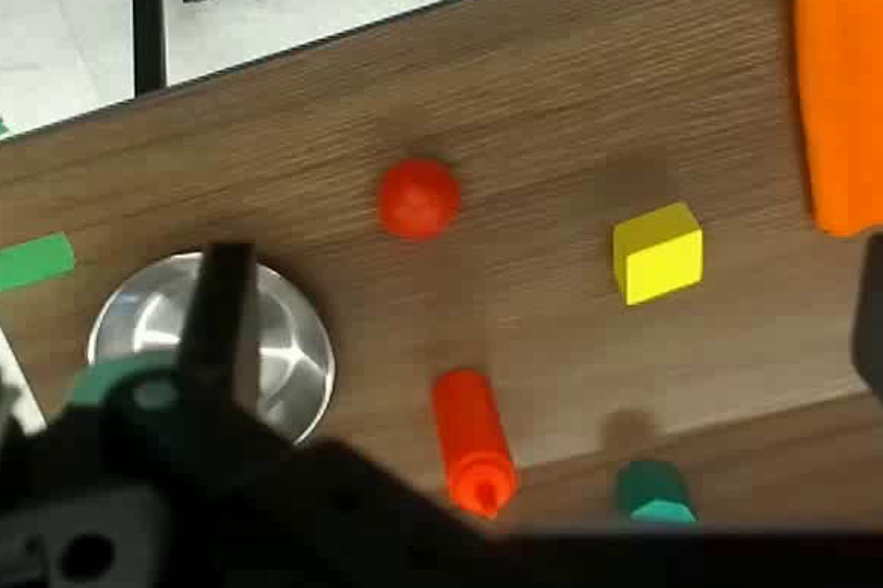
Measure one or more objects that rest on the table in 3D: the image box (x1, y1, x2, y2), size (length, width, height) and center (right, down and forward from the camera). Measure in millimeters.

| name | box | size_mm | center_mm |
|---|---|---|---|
| yellow cube | [612, 203, 703, 305] | [47, 38, 47] | [112, -26, 598] |
| red ball | [378, 159, 461, 240] | [40, 37, 34] | [-11, -53, 590] |

